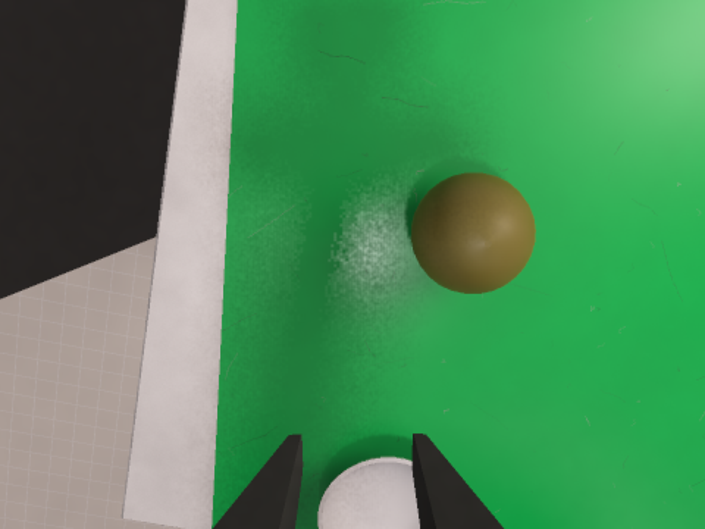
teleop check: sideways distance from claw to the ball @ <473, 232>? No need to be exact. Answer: Right: 57 millimeters.
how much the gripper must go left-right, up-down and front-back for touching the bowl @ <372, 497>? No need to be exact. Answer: Right: 11 millimeters / down: 182 millimeters / forward: 204 millimeters.
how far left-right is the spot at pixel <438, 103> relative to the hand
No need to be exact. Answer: Right: 48 millimeters.
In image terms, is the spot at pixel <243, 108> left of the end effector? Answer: Yep.
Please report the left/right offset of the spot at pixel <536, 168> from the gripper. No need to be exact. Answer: Right: 109 millimeters.
